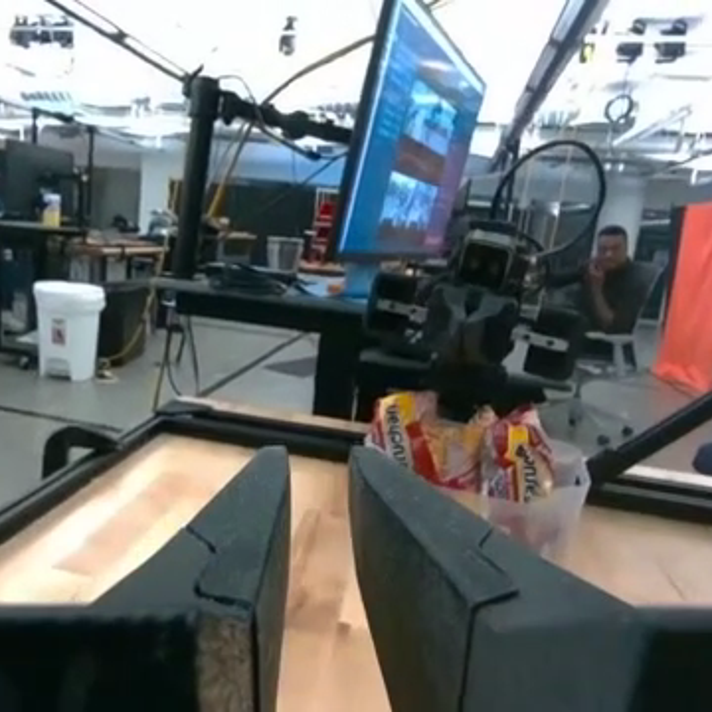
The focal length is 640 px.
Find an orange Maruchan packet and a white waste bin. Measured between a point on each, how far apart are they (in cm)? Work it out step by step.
Orange Maruchan packet: at (430, 444), depth ≈ 59.8 cm
White waste bin: at (70, 303), depth ≈ 402.2 cm
Offset across the image ≈ 143.4 cm
Depth offset = 402.2 − 59.8 = 342.4 cm
Straight-line distance = √(offset across the image² + depth offset²) = √(143.4² + 342.4²) = 371.2 cm
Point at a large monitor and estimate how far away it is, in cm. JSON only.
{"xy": [422, 86], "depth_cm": 110.0}
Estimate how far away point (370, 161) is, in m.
1.01
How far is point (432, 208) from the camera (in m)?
1.37
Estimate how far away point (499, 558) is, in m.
0.07
